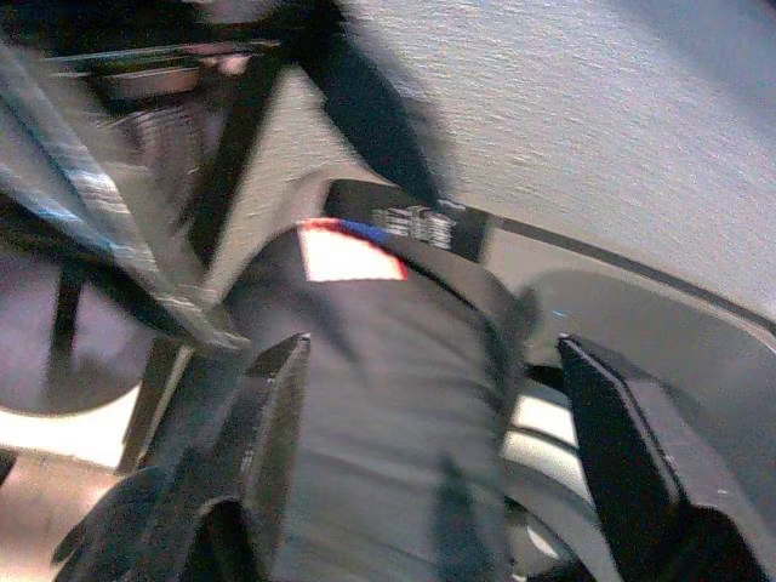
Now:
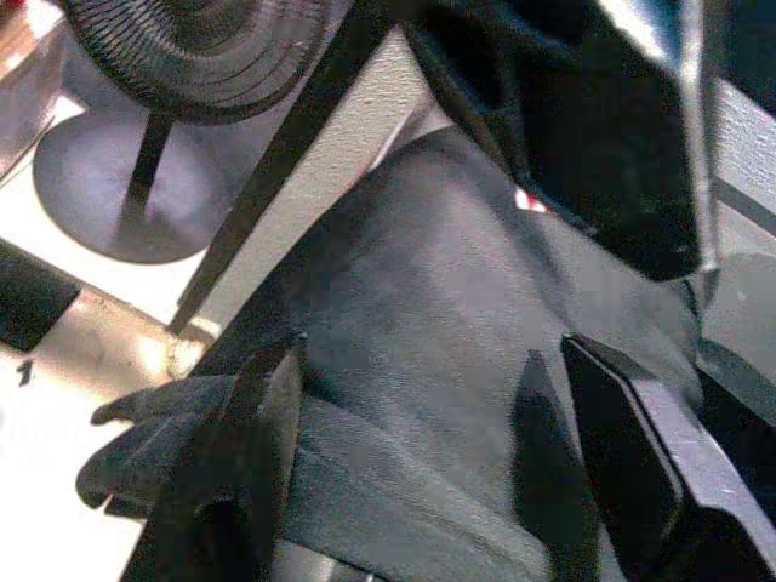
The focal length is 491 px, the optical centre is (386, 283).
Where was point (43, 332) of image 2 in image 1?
out of view
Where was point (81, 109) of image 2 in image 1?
out of view
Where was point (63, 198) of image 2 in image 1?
out of view
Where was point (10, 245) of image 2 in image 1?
out of view
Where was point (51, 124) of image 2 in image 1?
out of view
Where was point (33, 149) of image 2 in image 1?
out of view
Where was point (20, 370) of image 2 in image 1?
out of view
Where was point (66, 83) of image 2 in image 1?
out of view
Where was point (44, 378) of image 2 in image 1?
out of view
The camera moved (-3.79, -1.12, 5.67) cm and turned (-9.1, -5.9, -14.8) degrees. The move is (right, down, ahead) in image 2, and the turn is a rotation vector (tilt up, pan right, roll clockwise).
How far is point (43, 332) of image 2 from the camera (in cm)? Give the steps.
Match in image 1: out of view, so can't triangulate
Depth ≈ 68.1 cm
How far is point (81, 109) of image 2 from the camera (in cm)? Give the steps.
Match in image 1: out of view, so can't triangulate
Depth ≈ 79.5 cm
